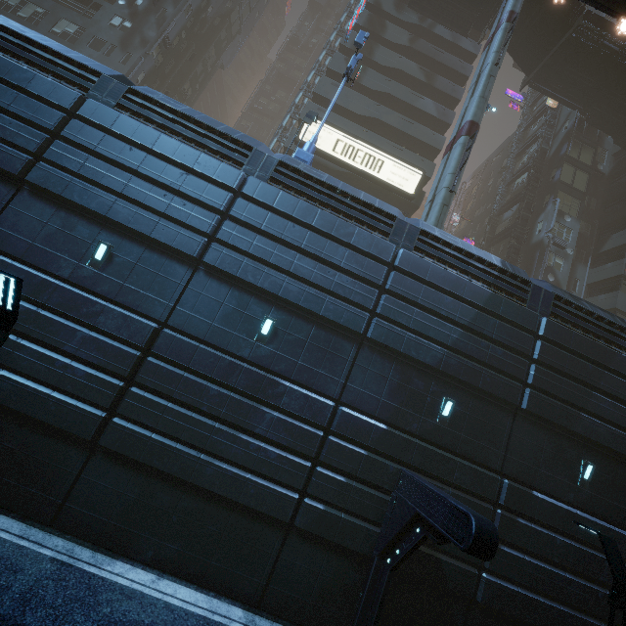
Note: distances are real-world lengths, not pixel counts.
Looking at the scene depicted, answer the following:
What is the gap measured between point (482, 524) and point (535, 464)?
6.11 meters

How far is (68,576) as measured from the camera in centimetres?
714

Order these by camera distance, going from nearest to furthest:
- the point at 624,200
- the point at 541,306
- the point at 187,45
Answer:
the point at 541,306 < the point at 624,200 < the point at 187,45

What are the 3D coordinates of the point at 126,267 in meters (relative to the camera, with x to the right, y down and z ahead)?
(-5.91, -1.44, 9.92)

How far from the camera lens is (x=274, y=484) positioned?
9.19 meters

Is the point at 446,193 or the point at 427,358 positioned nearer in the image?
the point at 427,358

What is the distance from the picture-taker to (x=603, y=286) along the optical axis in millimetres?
26484

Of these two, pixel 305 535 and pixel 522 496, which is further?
pixel 522 496

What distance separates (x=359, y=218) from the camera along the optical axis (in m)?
11.8

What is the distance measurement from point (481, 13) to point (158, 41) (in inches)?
1141

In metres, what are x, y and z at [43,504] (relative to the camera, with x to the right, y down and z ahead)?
(-7.20, 5.11, 8.36)

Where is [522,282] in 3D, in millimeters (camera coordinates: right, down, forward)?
(8395, -1233, 12523)

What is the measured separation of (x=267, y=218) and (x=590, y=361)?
512 inches

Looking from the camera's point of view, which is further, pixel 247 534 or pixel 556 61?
pixel 556 61

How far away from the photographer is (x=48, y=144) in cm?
1023

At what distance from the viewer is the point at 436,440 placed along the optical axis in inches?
407

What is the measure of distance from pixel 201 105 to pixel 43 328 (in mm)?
75039

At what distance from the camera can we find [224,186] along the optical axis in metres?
10.8

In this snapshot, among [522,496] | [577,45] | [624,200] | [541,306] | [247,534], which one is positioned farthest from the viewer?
[624,200]

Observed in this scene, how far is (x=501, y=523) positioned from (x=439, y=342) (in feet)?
19.4

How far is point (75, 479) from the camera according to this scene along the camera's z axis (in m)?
8.68

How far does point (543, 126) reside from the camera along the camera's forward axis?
3181 centimetres

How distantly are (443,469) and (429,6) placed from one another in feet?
122
